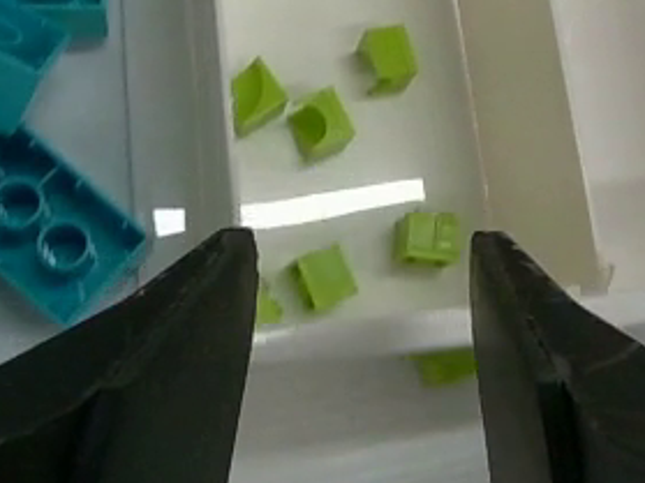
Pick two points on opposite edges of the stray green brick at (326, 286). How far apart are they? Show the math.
True size ~ 1.6 cm
Edges: (313, 253), (335, 307)
Size in the image = sqrt((335 - 313)**2 + (307 - 253)**2) = 58 px
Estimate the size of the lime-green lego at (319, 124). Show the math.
True size ~ 1.7 cm
Edges: (307, 100), (334, 154)
Size in the image = sqrt((334 - 307)**2 + (154 - 100)**2) = 60 px
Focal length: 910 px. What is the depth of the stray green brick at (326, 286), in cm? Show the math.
Depth = focal length * true size / size in the image = 910 * 1.6 / 58 = 25.1 cm
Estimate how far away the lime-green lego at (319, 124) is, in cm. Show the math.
Depth = focal length * true size / size in the image = 910 * 1.7 / 60 = 25.8 cm
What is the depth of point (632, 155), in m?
0.31
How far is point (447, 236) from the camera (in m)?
0.27
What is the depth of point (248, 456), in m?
0.25
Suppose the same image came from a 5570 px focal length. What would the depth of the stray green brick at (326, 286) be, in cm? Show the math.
Depth = focal length * true size / size in the image = 5570 * 1.6 / 58 = 153.7 cm
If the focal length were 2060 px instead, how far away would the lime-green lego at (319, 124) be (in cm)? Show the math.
Depth = focal length * true size / size in the image = 2060 * 1.7 / 60 = 58.4 cm
